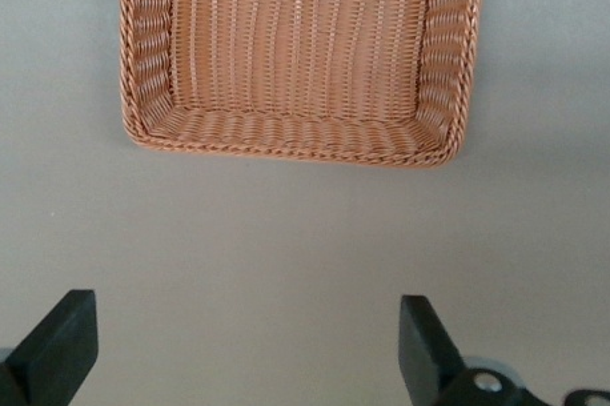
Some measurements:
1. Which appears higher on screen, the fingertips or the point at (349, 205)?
the point at (349, 205)
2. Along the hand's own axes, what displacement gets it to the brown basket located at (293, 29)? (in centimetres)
right 2.3, then up 13.3, then forward 40.5
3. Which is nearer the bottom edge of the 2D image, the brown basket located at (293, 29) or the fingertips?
the fingertips
